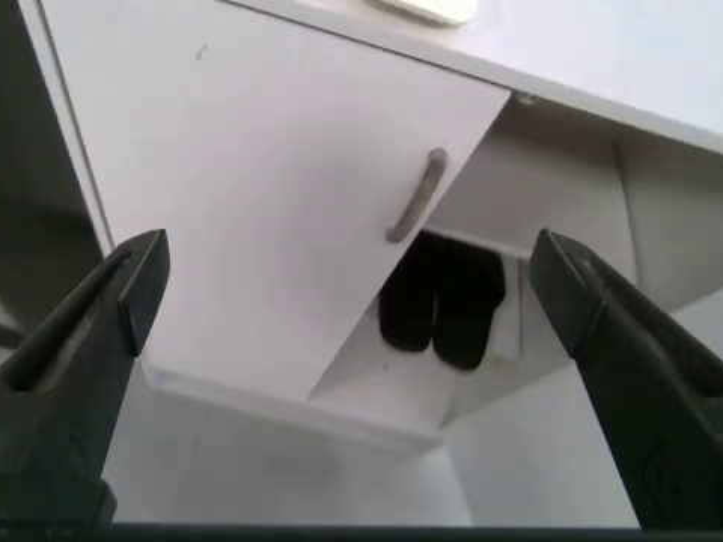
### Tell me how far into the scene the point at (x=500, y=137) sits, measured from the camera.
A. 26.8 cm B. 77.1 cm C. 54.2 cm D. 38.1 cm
C

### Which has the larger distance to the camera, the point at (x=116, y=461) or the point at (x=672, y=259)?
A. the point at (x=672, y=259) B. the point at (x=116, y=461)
B

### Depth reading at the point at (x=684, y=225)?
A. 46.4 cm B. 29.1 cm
A

